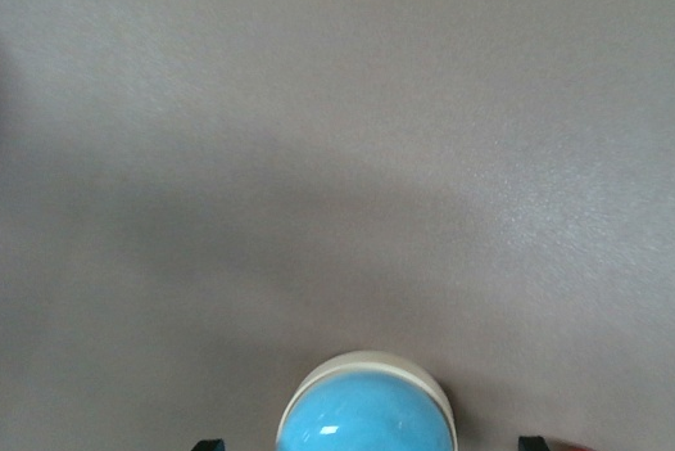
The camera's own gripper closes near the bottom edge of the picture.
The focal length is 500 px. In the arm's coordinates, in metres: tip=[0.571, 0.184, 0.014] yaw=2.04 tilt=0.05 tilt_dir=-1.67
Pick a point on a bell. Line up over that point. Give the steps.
Bell: at (365, 449)
Spot straight below the gripper: (372, 446)
Offset right in the image ~ -0.001 m
Offset up in the image ~ 0.007 m
Image right, in the arm's axes = (cos(yaw), sin(yaw)) = (cos(2.04), sin(2.04)) = (-0.452, 0.892)
Image up, in the arm's axes = (-sin(yaw), cos(yaw)) = (-0.892, -0.452)
Move = offset right * image right + offset up * image up = -0.001 * (-0.452, 0.892) + 0.007 * (-0.892, -0.452) = (-0.006, -0.004) m
Target = tip + move = (0.571, 0.184) + (-0.006, -0.004) = (0.565, 0.180) m
Distance to move = sqrt((-0.006)**2 + (-0.004)**2) = 0.007 m
Lined up to begin with (within 0.02 m)? 0.007 < 0.02, so yes
